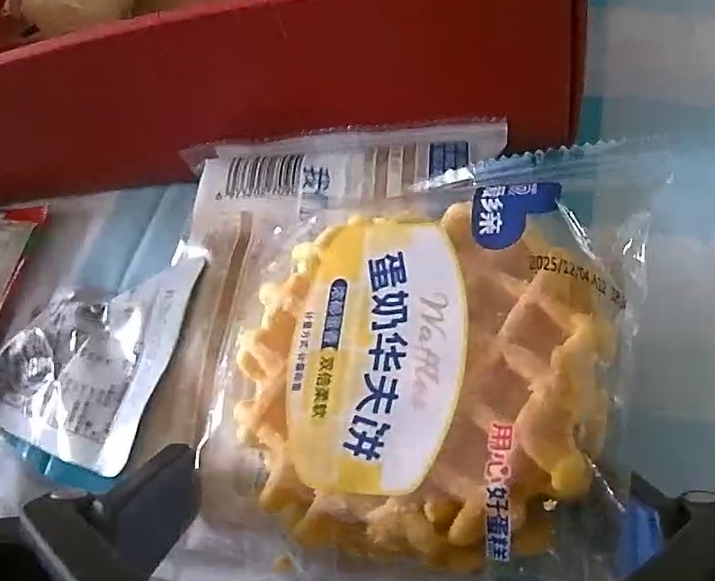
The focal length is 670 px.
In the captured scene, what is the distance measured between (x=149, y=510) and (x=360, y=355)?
0.156 ft

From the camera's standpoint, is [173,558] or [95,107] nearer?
[173,558]

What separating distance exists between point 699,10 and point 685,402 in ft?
0.557

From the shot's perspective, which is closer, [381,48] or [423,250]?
[423,250]

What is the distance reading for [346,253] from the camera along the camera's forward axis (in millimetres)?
134

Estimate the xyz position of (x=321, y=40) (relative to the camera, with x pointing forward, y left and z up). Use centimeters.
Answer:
(17.6, 1.0, 6.8)

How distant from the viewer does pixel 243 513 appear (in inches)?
5.22

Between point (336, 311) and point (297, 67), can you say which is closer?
point (336, 311)

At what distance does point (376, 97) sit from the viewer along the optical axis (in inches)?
7.52

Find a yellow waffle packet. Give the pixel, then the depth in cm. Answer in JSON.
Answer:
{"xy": [424, 361], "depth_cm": 12.0}

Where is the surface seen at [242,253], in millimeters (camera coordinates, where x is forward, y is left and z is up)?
(186, 32, 10)

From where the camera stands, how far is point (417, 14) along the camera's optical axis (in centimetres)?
16.5

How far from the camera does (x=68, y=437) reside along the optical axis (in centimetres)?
16.8

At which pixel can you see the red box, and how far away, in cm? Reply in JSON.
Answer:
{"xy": [200, 109], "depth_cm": 20.2}

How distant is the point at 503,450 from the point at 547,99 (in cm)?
11.5

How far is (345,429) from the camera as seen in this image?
121mm

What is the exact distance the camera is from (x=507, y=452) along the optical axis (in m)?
0.110

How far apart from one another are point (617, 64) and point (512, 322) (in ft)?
0.498

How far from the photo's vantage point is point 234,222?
19.2cm
